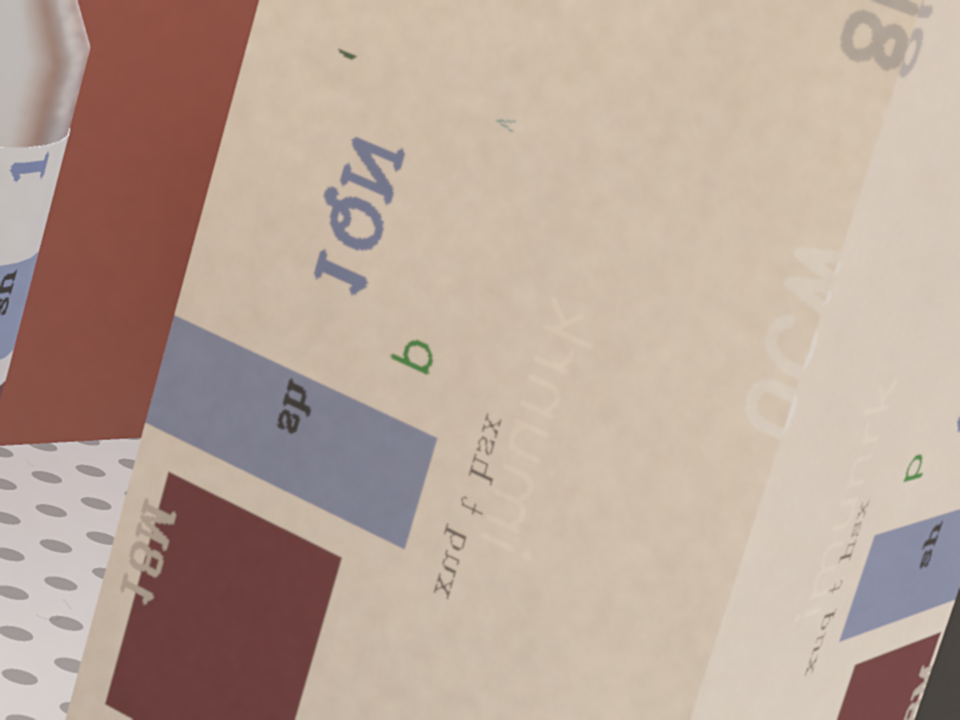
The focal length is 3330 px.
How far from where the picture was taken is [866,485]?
1.172ft

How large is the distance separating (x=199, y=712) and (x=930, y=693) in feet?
0.679

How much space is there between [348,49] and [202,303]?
0.112ft

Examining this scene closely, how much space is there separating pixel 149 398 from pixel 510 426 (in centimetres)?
26.4

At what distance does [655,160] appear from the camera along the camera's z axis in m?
0.337

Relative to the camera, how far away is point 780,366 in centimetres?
33.2

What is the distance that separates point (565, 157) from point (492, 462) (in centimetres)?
3.3

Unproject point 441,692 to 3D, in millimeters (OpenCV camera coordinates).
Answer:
(-4, 35, 356)

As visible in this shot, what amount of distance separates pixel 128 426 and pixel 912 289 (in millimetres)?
280

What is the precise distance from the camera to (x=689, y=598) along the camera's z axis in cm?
33.9

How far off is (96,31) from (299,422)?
0.212 metres

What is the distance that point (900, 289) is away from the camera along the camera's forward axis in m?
0.344

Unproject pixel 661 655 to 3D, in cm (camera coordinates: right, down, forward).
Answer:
(1.9, 3.0, 34.2)

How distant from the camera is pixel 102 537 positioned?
552 mm

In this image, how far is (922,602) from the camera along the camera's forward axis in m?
0.387

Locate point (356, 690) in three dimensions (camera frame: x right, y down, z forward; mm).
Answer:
(-13, 36, 361)

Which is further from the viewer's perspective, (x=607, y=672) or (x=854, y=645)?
(x=854, y=645)

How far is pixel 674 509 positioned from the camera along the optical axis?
339 mm

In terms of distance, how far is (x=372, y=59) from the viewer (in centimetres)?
35.4

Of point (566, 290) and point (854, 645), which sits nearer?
point (566, 290)
